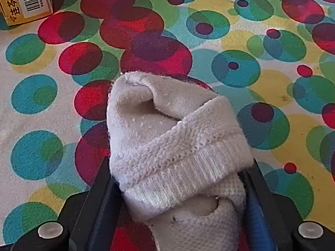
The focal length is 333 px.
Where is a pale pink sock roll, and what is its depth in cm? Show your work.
Pixel: (178, 150)
Opposite edges: (110, 168), (244, 191)
Size in the image = √((244 - 110)² + (191 - 168)²) = 136 px
Actual size ≈ 4.2 cm
Depth = focal length · actual size / size in the image = 333 · 4.2 / 136 = 10.3 cm
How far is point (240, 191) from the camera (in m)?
0.095
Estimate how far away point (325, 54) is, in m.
0.171
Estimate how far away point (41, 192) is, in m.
0.122
